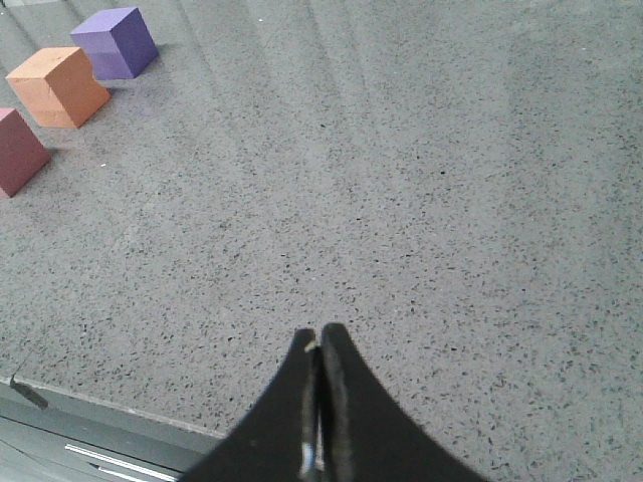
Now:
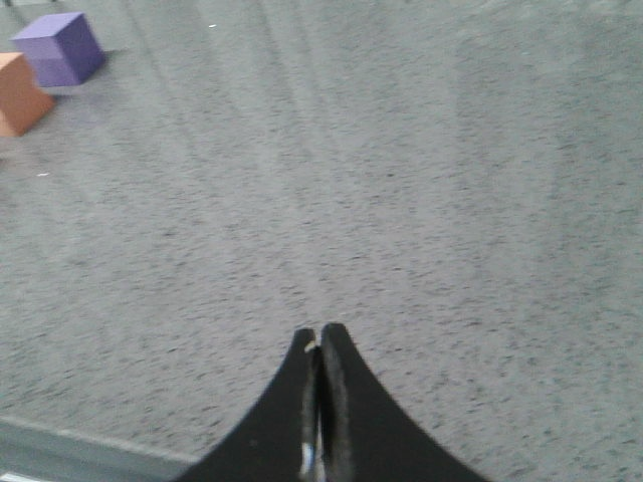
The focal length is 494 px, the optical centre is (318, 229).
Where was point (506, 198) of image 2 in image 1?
[564, 198]
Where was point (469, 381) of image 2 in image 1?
[526, 382]
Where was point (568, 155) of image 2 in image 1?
[629, 155]
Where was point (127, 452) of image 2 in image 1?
[190, 434]
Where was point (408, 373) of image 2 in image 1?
[464, 373]
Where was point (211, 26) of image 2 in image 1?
[260, 20]
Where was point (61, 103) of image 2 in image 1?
[117, 96]
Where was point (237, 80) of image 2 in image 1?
[287, 75]
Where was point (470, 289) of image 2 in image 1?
[527, 290]
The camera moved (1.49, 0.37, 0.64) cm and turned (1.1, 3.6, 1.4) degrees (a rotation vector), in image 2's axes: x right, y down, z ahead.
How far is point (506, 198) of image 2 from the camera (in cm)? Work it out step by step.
In image 1: (564, 198)
Lens distortion: small
With the camera's turn undone = (564, 198) rotated by (-1.1, -3.6, -1.4) degrees = (525, 203)
Disparity in x = 525 - 506 = 19 px
Pixels from centre = 525 - 318 = 207 px
Depth = (focal length · move right - pixels from centre · move ahead) / disparity = (494 · 1.49 - 207 · 0.64) / 19 = (736.06 - 132.48) / 19 = 603.58 / 19 = 31.8 cm
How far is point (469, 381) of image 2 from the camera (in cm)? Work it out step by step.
In image 1: (526, 382)
Lens distortion: small
With the camera's turn undone = (526, 382) rotated by (-1.1, -3.6, -1.4) degrees = (495, 384)
Disparity in x = 495 - 469 = 26 px
Pixels from centre = 495 - 318 = 177 px
Depth = (focal length · move right - pixels from centre · move ahead) / disparity = (494 · 1.49 - 177 · 0.64) / 26 = (736.06 - 113.28) / 26 = 622.78 / 26 = 24.0 cm
